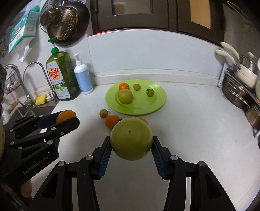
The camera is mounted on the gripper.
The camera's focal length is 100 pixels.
Work out how far the spot at pixel (x=160, y=179) is from the camera's viewpoint.
Around 0.172 m.

nearer the camera? the big green fruit seen at (x=131, y=139) or the spot at pixel (x=109, y=59)
The big green fruit seen at (x=131, y=139).

I need to know which of the spot at pixel (x=67, y=156) and the spot at pixel (x=160, y=88) is farther from the camera.
The spot at pixel (x=160, y=88).

At what distance from the camera does the spot at pixel (x=180, y=52) appear?
Around 0.368 m.

What depth does the camera see the spot at pixel (x=194, y=106) at?
Around 0.331 m.

Judge whether the spot at pixel (x=165, y=41) lies more than 0.5 m away from the camera. Yes or no?
No.

Find the real distance, not the image one, between the big green fruit seen at (x=131, y=139) and the spot at pixel (x=165, y=41).
Around 0.438 m.

